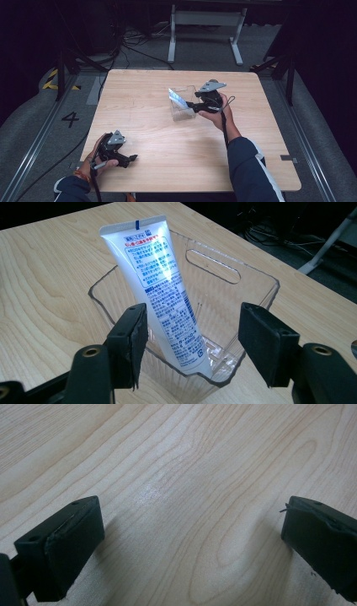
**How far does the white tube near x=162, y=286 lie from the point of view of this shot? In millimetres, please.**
146 mm

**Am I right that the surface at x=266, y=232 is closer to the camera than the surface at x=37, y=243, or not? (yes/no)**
No

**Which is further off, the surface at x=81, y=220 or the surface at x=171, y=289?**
The surface at x=81, y=220

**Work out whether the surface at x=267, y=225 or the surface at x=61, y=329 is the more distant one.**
The surface at x=267, y=225

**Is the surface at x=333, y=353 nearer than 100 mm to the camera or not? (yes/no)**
Yes

